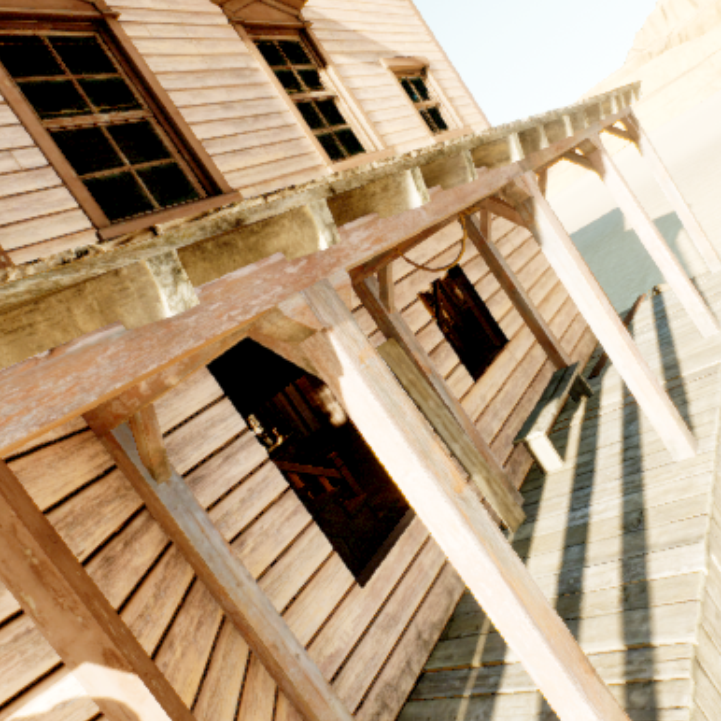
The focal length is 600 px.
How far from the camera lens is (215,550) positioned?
3.75m

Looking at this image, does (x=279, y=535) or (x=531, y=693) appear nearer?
(x=531, y=693)

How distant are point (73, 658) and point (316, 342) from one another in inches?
60.3

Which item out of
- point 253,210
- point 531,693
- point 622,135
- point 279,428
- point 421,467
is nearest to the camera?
point 253,210

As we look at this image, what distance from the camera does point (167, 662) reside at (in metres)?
2.97

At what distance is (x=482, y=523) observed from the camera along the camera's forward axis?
2.53 m

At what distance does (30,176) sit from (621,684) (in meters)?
4.61

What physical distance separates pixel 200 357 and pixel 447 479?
1.26 m

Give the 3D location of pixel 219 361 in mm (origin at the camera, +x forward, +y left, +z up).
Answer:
(4702, 1019, 21)

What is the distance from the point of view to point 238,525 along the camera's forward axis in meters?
4.08

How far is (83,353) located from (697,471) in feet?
13.9

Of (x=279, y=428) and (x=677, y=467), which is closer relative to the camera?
(x=677, y=467)

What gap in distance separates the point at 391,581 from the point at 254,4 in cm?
584

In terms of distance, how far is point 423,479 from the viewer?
2456 millimetres

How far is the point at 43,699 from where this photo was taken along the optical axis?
2.65 m

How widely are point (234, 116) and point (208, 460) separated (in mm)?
3147

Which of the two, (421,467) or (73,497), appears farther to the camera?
(73,497)

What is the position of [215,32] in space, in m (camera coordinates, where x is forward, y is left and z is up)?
(5.71, 1.36, 3.16)

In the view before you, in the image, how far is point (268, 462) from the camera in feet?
14.4

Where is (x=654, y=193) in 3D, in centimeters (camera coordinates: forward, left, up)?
(2350, -1260, 718)

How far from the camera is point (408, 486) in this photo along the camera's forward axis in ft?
8.27

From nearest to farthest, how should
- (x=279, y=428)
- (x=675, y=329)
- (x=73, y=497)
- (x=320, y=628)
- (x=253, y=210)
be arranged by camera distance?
(x=253, y=210) → (x=73, y=497) → (x=320, y=628) → (x=675, y=329) → (x=279, y=428)

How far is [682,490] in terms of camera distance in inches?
167
